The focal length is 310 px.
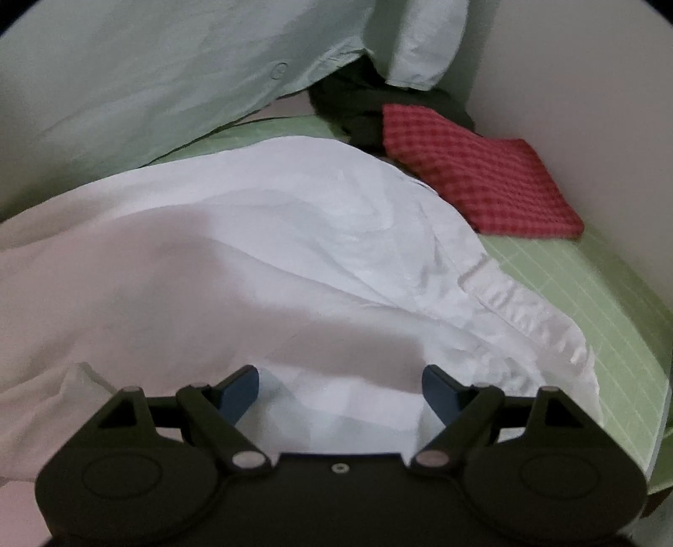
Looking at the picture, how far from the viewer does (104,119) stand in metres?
0.228

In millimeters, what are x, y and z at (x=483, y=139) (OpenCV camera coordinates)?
(184, -202, 347)

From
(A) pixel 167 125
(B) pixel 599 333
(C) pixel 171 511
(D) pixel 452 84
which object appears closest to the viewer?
(C) pixel 171 511

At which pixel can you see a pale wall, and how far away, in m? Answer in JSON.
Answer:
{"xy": [568, 83], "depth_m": 0.285}

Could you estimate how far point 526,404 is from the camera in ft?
0.254

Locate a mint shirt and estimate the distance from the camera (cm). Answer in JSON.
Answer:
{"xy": [168, 83], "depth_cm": 25.4}

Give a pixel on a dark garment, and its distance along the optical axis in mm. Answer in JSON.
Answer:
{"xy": [357, 105], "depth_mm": 361}

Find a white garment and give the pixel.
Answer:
[260,235]

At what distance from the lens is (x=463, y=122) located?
385 mm

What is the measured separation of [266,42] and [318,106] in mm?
149

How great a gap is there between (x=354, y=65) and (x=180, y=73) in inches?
9.90

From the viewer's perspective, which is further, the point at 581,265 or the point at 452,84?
the point at 452,84

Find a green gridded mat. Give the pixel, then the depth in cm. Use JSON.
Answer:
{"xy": [589, 303], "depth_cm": 26.5}

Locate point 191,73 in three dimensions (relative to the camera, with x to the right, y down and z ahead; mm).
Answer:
(-175, -253, 261)

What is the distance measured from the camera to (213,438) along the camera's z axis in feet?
0.201

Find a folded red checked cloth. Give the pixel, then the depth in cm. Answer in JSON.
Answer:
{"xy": [483, 184], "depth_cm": 29.4}

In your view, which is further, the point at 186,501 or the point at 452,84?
the point at 452,84

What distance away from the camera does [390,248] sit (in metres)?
0.258

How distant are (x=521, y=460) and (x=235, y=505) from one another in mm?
55

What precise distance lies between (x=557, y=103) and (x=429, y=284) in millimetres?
374

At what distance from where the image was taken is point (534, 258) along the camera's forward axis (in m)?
0.292

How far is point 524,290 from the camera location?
10.16 inches

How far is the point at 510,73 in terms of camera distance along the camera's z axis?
34.8 cm
